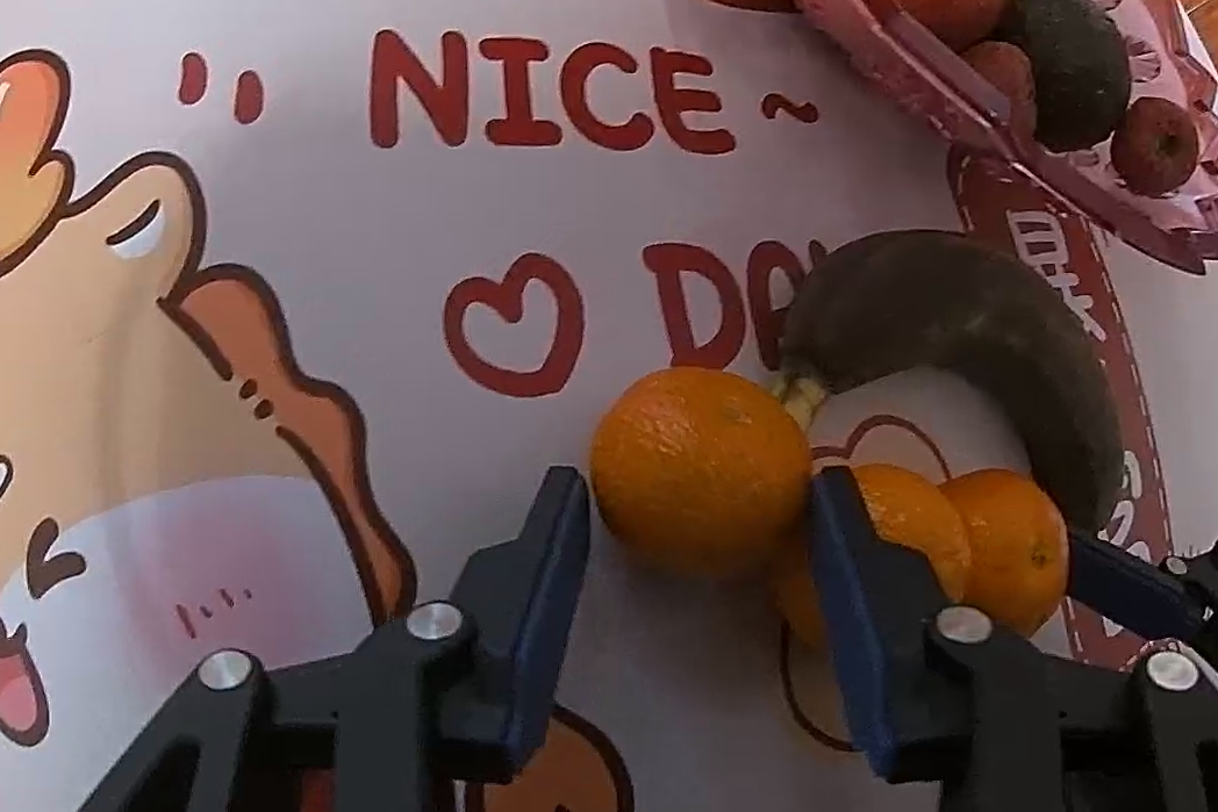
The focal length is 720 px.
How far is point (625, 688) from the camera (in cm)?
12.6
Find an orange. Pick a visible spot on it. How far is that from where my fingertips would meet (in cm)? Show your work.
Where the fingertips would meet: at (685, 496), depth ≈ 13.1 cm
Orange: at (694, 457), depth ≈ 11.4 cm
Ahead = object depth − fingertip depth = 11.4 − 13.1 = -1.7 cm
Right of the fingertips ≈ 0.1 cm
Down from the fingertips ≈ -1.1 cm
Straight-line distance = √(ahead² + right² + down²) = √((-1.7)² + 0.1² + (-1.1)²) = 2.0 cm
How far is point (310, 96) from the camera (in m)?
0.132
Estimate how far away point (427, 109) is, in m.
0.144
